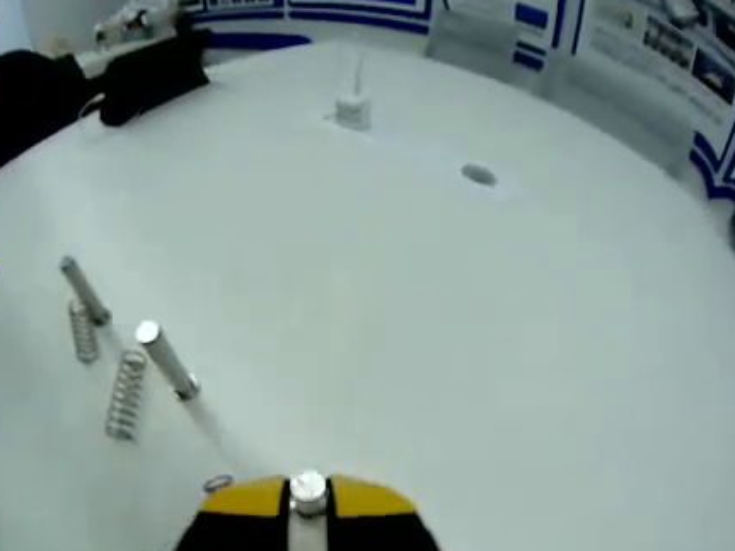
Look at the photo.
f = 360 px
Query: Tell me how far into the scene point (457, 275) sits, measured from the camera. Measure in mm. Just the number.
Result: 257
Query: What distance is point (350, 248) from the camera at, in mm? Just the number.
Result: 265
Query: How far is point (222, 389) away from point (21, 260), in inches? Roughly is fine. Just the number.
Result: 11
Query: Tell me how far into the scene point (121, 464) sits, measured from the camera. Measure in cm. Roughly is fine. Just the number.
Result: 13
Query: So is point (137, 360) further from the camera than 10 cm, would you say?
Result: Yes.
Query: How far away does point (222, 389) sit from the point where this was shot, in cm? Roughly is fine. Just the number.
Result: 18
